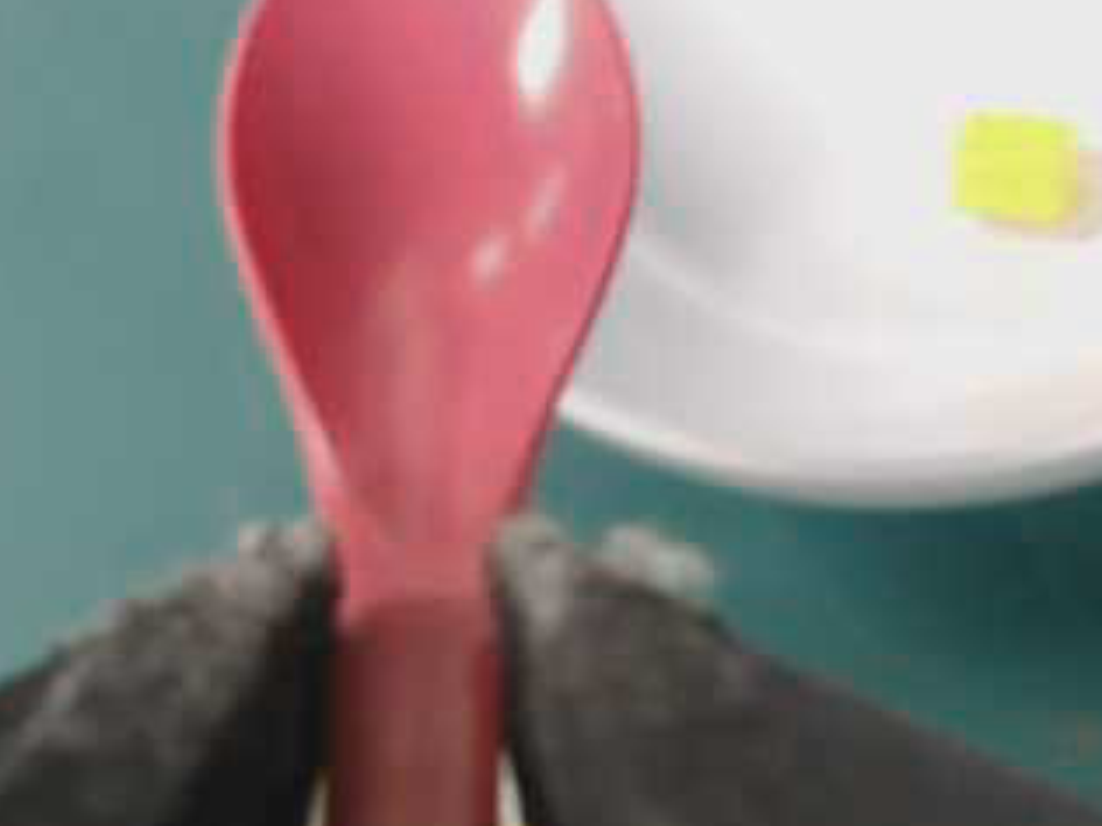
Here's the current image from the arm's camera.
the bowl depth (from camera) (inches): 12
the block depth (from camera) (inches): 12
